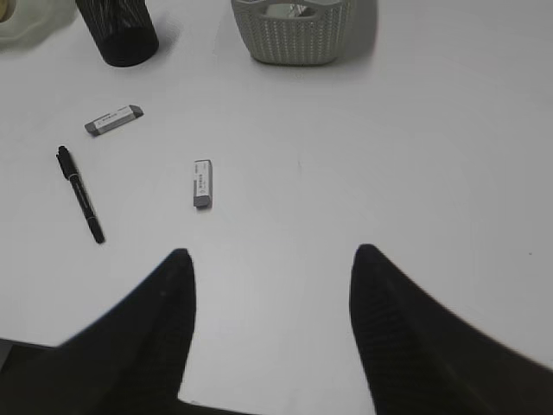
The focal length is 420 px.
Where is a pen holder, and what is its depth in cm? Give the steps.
Location: (118, 29)
Opposite edges: (92, 37), (150, 17)
Size in pixels = sqrt((150 - 92)^2 + (37 - 17)^2) = 61 px
Actual size: about 7.4 cm
Depth = focal length * actual size / size in pixels = 420 * 7.4 / 61 = 51.0 cm
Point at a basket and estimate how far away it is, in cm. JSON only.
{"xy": [299, 35], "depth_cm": 47.7}
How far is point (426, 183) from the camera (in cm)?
41.1
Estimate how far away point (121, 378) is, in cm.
6.6
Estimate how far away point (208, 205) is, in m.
0.416
